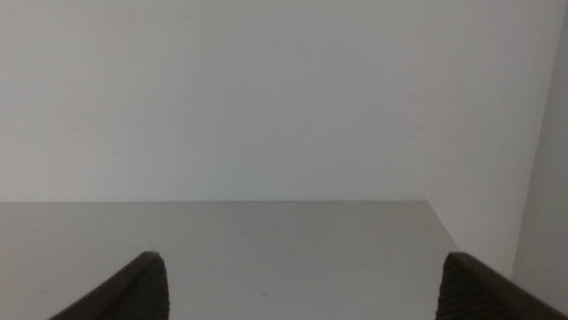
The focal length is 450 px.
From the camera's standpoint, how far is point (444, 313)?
0.116 meters

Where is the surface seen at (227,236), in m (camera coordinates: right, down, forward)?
(-0.073, 0.099, 0.588)

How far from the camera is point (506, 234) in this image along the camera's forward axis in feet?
2.370

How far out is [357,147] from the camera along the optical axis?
65.8 centimetres

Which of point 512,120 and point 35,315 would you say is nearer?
point 35,315

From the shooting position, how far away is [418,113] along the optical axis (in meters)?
0.637

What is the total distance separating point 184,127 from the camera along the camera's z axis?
0.643 m

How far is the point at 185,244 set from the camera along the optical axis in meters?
0.568

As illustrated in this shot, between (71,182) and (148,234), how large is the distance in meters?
0.173

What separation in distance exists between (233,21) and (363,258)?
1.106 feet

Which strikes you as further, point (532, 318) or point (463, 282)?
point (463, 282)

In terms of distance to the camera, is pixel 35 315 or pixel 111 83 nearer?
pixel 35 315

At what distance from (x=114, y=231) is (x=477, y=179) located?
1.720ft

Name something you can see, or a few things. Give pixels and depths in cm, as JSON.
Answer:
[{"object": "bare table", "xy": [260, 242], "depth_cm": 57.4}]

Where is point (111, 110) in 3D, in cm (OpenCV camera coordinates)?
(-24.1, -6.9, 63.1)

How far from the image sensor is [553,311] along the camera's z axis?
0.286ft

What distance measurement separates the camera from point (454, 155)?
66.5 centimetres

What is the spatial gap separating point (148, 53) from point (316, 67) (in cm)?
22.3
